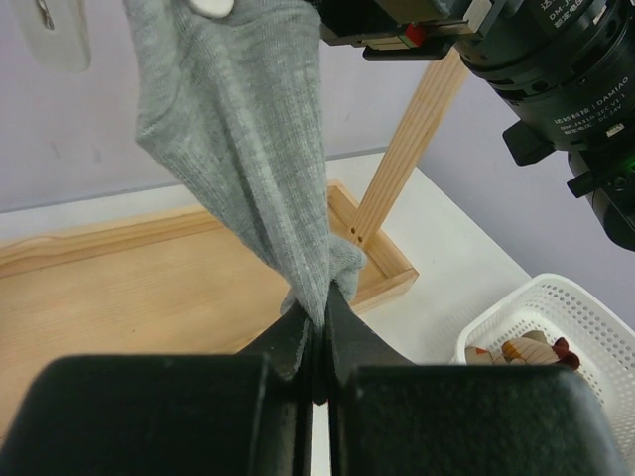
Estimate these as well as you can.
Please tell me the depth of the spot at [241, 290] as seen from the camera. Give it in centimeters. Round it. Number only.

55

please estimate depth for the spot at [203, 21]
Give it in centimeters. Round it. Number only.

10

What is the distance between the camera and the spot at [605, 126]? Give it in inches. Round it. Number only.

7

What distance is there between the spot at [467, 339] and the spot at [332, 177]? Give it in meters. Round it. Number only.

0.43

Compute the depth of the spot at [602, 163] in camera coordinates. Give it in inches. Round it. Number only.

7

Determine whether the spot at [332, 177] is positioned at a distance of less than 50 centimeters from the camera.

no

